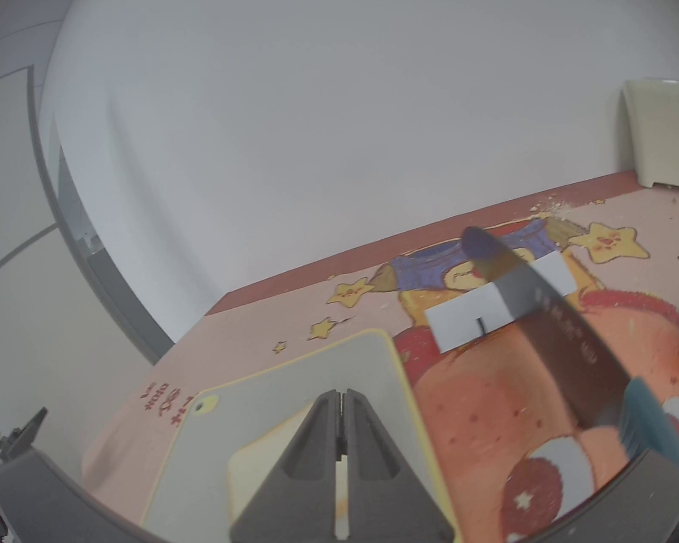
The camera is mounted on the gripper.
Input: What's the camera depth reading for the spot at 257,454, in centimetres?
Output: roughly 13.0 cm
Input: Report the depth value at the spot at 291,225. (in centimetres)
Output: roughly 46.5 cm
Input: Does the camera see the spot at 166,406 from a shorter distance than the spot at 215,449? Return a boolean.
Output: false
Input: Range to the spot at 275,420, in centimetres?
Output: roughly 15.6 cm
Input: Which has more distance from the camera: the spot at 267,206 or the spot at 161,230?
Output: the spot at 161,230
